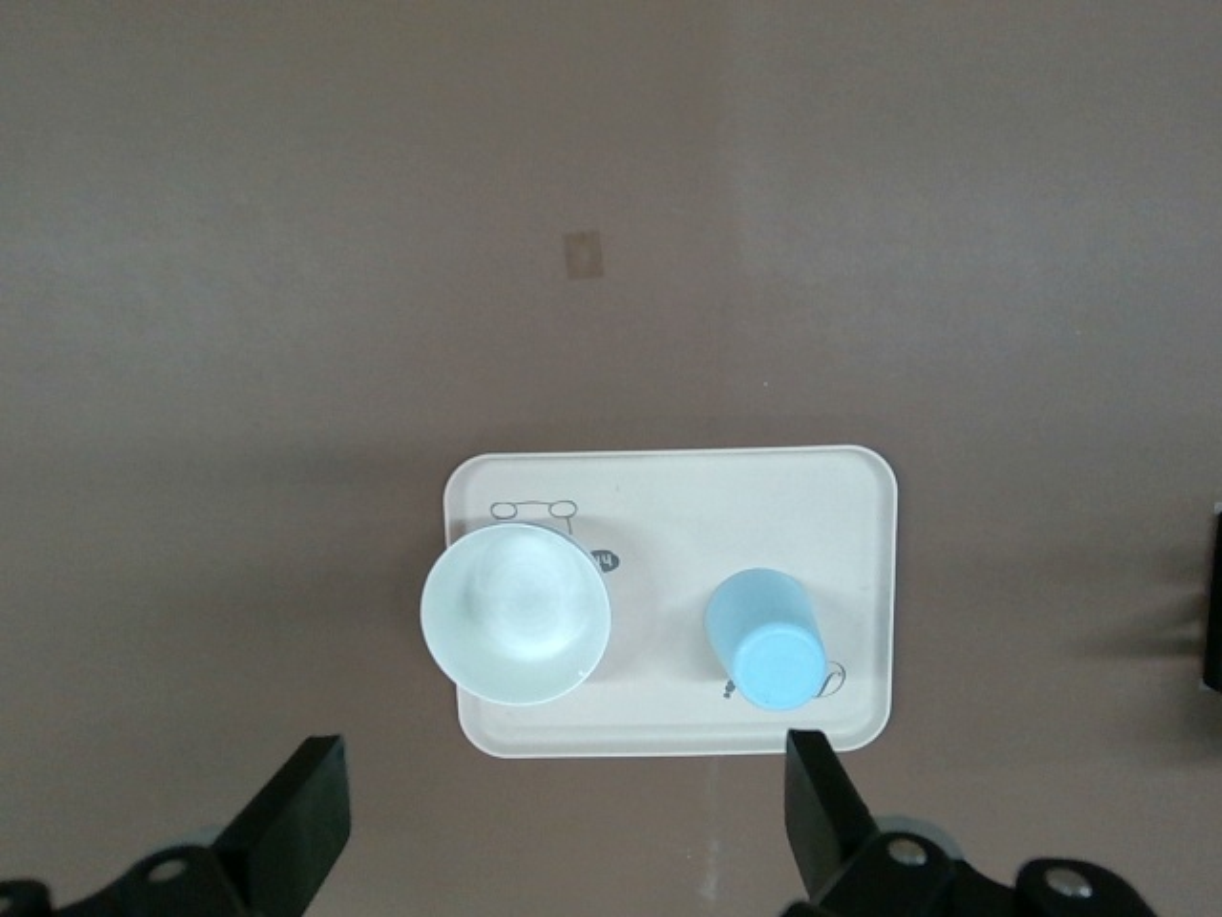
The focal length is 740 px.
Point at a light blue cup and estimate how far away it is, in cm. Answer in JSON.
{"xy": [760, 629], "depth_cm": 43.4}
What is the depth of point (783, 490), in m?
0.50
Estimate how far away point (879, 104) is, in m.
0.46
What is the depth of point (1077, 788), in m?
0.53
